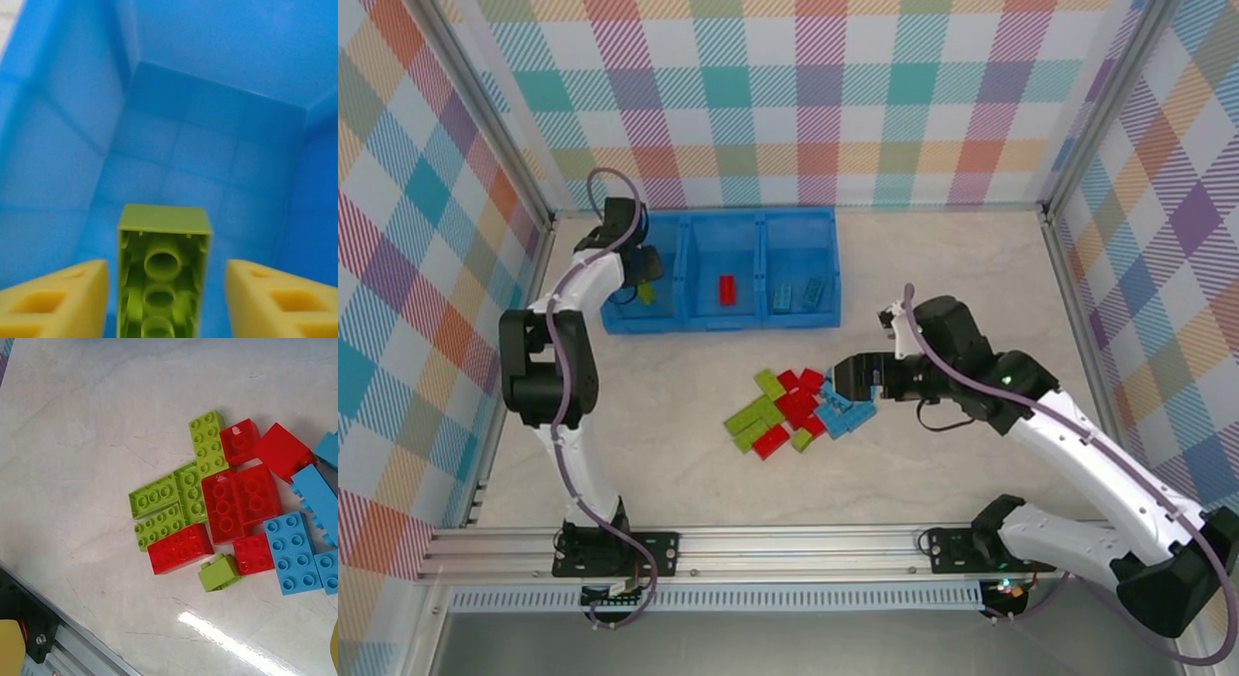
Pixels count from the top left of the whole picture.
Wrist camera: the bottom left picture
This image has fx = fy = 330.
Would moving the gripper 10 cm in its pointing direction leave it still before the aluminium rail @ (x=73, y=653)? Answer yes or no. Yes
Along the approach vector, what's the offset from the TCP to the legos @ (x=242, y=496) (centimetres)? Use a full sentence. The legos @ (x=242, y=496) lies ahead of the gripper tips, along the gripper axis, by 20.6 cm.
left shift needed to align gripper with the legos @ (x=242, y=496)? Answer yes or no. No
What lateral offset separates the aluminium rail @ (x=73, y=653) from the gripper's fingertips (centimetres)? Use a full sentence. Measured sideways from the fingers, the position of the aluminium rail @ (x=73, y=653) is 12.7 cm left.
